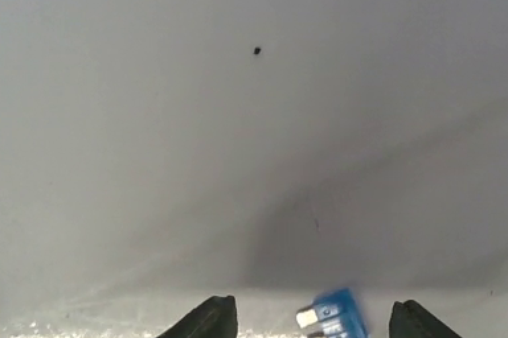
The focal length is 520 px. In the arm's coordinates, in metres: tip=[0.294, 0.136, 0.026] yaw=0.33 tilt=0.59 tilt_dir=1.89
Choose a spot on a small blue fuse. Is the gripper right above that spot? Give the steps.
Small blue fuse: at (335, 310)
Spot straight below the gripper: (304, 292)
Error right in the image ≈ 0.010 m
Error up in the image ≈ -0.005 m
Image right, in the arm's axes = (cos(yaw), sin(yaw)) = (cos(0.33), sin(0.33)) = (0.946, 0.324)
Image up, in the arm's axes = (-sin(yaw), cos(yaw)) = (-0.324, 0.946)
Move = error right × image right + error up × image up = 0.010 × (0.946, 0.324) + (-0.005) × (-0.324, 0.946) = (0.011, -0.001) m
Target = tip + move = (0.294, 0.136) + (0.011, -0.001) = (0.305, 0.135) m
Length of the move = √(0.011² + (-0.001)²) = 0.011 m
Lined up (within 0.02 m)? 0.011 < 0.02, so yes
